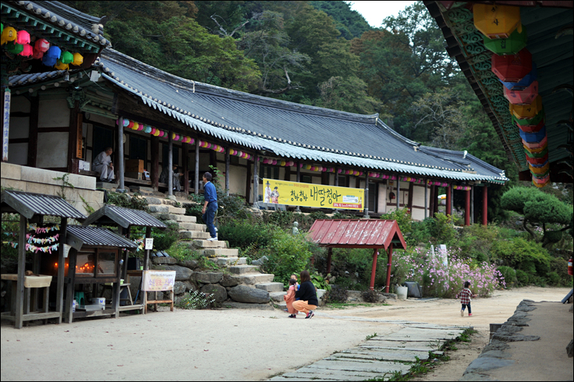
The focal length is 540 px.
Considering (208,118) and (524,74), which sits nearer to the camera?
(524,74)

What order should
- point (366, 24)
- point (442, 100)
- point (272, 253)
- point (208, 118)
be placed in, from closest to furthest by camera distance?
point (272, 253) < point (208, 118) < point (442, 100) < point (366, 24)

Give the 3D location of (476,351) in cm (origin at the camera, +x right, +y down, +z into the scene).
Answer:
(294, 249, 833)

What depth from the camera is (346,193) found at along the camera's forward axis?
74.3 feet

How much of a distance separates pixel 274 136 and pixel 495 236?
12408 millimetres

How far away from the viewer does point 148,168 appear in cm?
1916

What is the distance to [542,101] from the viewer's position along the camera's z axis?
18.3 feet

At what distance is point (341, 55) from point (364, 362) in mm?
40086

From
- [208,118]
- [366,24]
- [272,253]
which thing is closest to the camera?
[272,253]

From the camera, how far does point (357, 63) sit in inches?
1847

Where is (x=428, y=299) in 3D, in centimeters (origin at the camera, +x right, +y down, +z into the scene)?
(455, 350, 1727)

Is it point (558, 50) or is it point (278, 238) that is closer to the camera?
point (558, 50)

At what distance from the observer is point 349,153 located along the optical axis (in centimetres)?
2444

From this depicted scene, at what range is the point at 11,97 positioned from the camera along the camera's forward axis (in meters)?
14.5

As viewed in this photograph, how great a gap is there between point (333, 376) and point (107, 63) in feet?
52.5

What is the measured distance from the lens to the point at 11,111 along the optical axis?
15039mm

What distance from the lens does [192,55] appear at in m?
32.5

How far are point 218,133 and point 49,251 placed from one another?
9807 mm

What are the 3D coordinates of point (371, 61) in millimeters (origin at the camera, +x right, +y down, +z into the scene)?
(8109, -12448, 51594)

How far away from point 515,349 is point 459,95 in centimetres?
4257

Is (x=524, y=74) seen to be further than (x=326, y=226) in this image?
No

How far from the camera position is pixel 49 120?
48.3ft

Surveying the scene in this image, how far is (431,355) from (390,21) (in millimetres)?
51217
